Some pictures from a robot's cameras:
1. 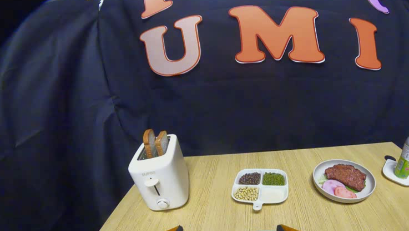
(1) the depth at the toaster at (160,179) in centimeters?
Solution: 40.5
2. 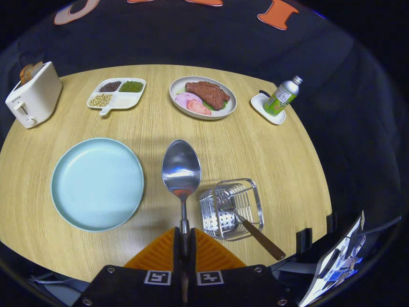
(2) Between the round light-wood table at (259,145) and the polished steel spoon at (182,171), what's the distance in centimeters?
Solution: 32.6
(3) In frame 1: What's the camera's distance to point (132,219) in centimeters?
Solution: 40.4
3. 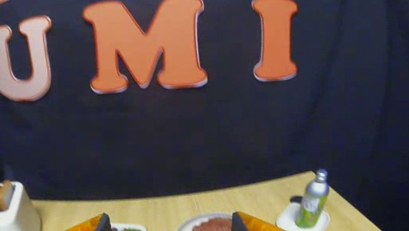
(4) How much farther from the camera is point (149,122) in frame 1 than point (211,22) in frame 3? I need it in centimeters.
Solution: 13.2
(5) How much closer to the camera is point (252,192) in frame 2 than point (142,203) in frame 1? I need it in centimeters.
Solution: 13.3
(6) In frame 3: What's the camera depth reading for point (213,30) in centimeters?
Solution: 74.1
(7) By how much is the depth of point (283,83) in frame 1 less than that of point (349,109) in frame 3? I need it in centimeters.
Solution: 29.7
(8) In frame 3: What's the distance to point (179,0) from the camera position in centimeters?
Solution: 68.6
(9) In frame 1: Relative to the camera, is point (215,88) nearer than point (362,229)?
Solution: no
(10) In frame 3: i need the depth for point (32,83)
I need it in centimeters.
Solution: 70.3
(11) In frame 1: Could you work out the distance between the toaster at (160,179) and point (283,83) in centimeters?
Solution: 58.0
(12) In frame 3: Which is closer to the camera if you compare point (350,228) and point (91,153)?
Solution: point (350,228)
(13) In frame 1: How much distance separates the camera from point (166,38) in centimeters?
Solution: 70.5
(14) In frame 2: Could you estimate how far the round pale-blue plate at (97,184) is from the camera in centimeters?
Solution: 25.7
